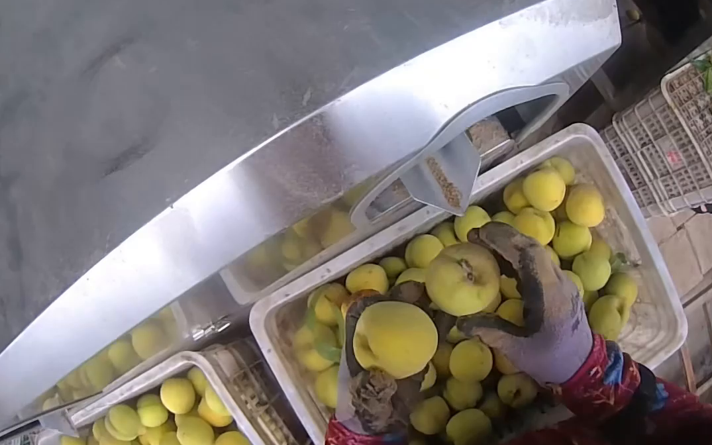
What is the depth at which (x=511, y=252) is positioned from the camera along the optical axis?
0.953 feet

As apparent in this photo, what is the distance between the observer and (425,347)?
0.985ft

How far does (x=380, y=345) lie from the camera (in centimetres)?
28.7

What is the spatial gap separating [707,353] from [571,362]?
1.701 meters

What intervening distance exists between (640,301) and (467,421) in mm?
335

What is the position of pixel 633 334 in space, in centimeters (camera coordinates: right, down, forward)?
(45.4, 18.5, 53.9)

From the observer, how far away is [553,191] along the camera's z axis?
1.681 ft

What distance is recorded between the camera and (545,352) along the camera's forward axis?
277mm

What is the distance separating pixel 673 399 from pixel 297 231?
1.615 ft

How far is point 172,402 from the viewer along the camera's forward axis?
0.571 metres

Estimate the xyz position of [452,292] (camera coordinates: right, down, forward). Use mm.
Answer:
(75, 55, 308)

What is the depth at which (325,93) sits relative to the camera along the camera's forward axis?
0.195 metres

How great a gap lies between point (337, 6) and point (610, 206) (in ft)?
1.685

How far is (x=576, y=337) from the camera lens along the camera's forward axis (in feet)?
0.907

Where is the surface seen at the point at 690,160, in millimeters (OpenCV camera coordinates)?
(847, -168, 772)

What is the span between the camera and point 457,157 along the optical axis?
0.408 metres
